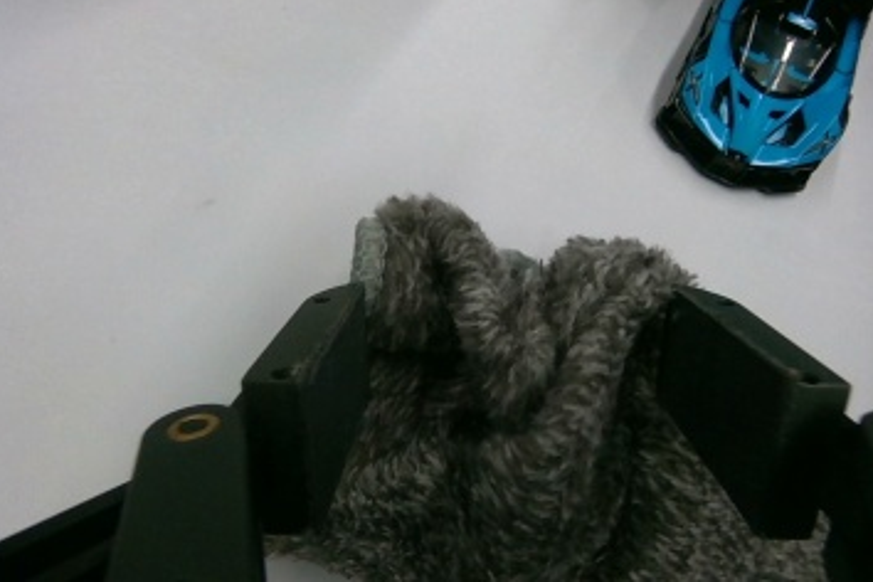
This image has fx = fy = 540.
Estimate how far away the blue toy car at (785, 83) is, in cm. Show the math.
True span ≈ 6.6 cm
Opposite edges: (689, 57), (848, 100)
Apparent span = √((848 - 689)² + (100 - 57)²) = 165 px
Depth = focal length · true span / apparent span = 540 · 6.6 / 165 = 21.6 cm
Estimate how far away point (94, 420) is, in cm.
16.5
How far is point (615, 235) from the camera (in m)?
0.209
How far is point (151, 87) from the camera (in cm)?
21.4
